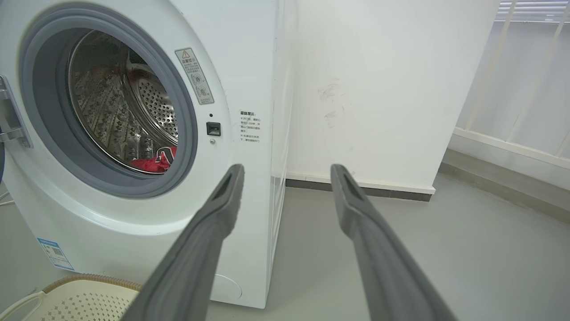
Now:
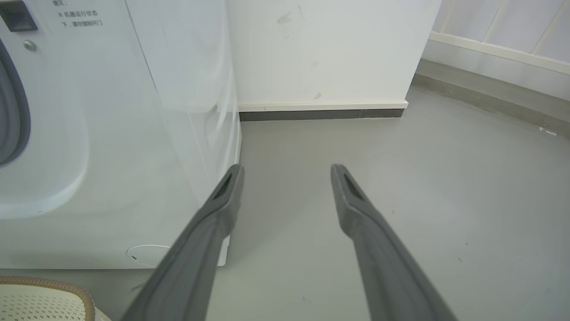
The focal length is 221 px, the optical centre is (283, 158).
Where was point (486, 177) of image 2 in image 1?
[512, 269]
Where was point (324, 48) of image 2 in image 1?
[361, 138]
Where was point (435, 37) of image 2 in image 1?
[460, 133]
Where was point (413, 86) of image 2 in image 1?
[442, 174]
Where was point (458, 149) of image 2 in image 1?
[485, 239]
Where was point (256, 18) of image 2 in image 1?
[311, 113]
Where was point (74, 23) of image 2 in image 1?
[246, 139]
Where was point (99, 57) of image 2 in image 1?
[250, 154]
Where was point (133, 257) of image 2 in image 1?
hidden
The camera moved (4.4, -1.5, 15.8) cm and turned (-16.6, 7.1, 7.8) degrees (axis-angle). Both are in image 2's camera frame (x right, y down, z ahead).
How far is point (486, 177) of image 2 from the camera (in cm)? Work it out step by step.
In image 1: (512, 269)
Lens distortion: too large to triangulate
Depth ≈ 70.2 cm
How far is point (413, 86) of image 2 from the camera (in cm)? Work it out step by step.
In image 1: (442, 174)
Lens distortion: small
Without the rotation = (442, 174) rotated by (16.6, -7.1, -7.8) degrees = (405, 91)
Shift in x = 405 - 413 = -8 px, too small to triangulate
Depth ≈ 118.5 cm
